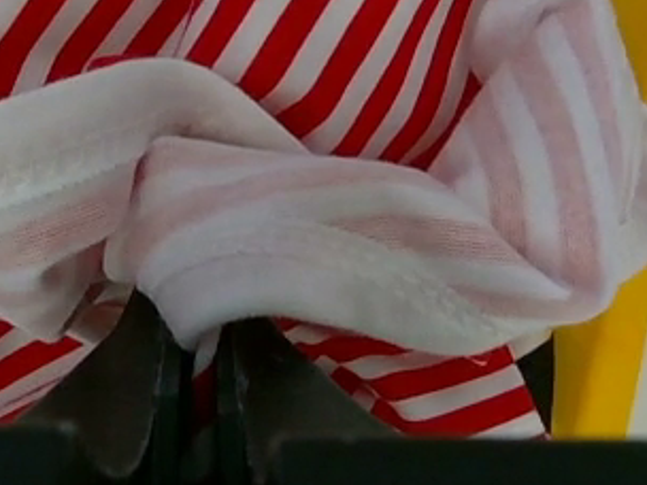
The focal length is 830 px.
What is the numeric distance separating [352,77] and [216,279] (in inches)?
1.47

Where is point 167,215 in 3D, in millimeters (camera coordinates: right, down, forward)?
(-19, -3, 102)

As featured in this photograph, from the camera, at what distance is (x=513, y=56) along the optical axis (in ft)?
0.385

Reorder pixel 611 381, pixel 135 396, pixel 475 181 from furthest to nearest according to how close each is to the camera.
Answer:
pixel 611 381, pixel 475 181, pixel 135 396

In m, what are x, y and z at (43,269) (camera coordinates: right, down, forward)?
(-0.039, 0.004, 0.112)

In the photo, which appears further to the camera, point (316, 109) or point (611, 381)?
point (611, 381)

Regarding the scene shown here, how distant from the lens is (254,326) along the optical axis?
0.337 ft

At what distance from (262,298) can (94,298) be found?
0.109 ft

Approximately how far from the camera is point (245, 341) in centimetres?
10.1

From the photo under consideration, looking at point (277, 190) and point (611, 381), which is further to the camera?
point (611, 381)

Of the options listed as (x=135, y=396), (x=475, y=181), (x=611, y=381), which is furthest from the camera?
(x=611, y=381)

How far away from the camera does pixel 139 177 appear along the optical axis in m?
0.106

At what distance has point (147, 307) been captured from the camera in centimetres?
11.2

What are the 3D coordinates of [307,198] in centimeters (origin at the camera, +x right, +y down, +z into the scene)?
(-0.2, -0.5, 10.0)

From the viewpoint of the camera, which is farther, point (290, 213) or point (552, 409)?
point (552, 409)

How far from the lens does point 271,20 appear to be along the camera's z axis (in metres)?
0.115

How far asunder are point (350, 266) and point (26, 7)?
0.216ft

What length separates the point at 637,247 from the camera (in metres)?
0.111

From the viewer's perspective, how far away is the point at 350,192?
0.101 meters

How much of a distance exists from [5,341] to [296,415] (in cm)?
6.9

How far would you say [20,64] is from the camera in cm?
12.2
